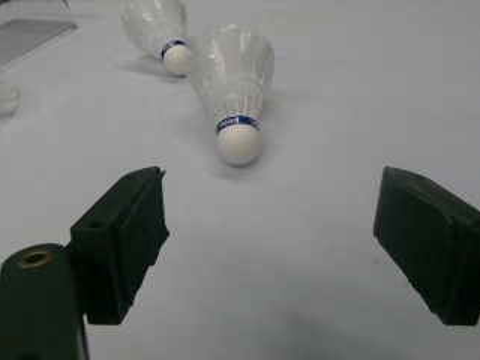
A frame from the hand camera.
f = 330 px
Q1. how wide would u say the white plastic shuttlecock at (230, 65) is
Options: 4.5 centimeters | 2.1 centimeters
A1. 4.5 centimeters

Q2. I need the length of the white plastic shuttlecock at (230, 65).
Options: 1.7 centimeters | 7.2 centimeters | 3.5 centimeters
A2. 7.2 centimeters

